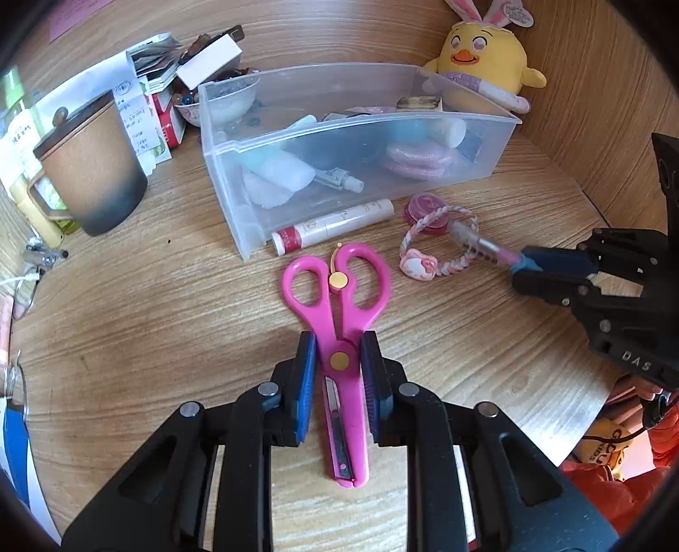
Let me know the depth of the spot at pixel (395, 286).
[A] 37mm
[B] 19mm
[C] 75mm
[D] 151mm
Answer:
D
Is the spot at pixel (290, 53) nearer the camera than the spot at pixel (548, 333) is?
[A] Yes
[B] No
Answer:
B
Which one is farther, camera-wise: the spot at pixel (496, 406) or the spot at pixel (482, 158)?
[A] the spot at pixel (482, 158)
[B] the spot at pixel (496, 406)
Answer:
A
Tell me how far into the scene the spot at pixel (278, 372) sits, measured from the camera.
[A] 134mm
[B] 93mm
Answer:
B
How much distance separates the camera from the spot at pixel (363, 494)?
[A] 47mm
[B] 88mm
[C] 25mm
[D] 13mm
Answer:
B
